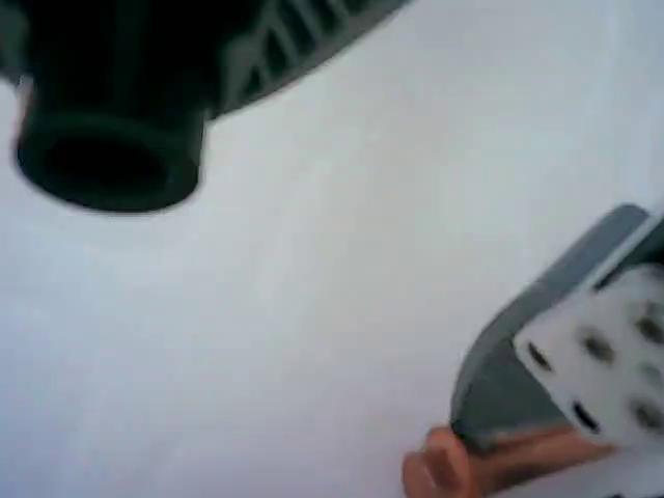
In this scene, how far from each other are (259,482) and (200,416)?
0.171ft

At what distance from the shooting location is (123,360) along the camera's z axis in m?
0.258

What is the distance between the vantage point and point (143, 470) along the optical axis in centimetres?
27.2

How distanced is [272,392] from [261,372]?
0.042 ft

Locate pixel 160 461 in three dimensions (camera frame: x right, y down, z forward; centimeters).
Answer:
(-9.4, 12.5, 27.0)

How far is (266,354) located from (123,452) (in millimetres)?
104

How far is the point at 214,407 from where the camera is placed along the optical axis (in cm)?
26.1

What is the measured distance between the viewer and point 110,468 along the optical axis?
273 millimetres

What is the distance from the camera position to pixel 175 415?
0.263 m

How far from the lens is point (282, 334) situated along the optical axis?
0.819ft

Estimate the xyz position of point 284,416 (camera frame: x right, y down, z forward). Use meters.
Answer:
(-0.023, 0.096, 0.260)

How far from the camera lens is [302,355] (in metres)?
0.251

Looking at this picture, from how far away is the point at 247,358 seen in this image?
0.254 m

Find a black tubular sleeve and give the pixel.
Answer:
(109, 156)
